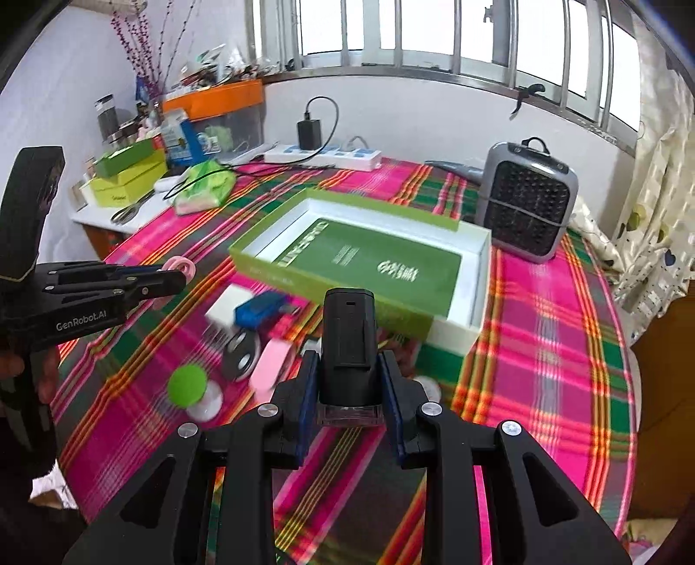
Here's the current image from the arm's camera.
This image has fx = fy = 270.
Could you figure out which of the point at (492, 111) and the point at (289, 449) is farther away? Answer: The point at (492, 111).
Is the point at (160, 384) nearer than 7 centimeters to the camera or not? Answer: Nope.
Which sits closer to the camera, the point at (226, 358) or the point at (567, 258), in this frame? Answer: The point at (226, 358).
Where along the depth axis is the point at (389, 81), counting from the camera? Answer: 49.2 centimeters.
